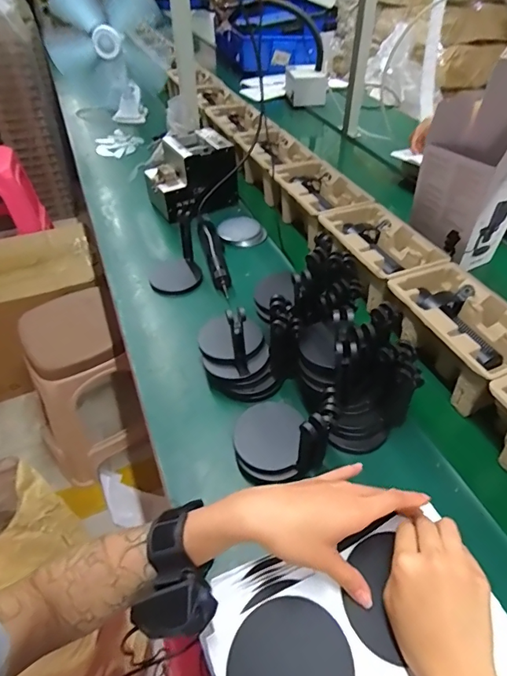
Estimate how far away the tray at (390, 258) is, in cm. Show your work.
Edge pixels: (321, 212), (375, 307)
Real span: about 20.7 cm
Span in pixels = sqrt((375 - 321)^2 + (307 - 212)^2) = 109 px
Focal length: about 430 px
Distance = focal length * real span / span in pixels = 430 * 20.7 / 109 = 81.7 cm
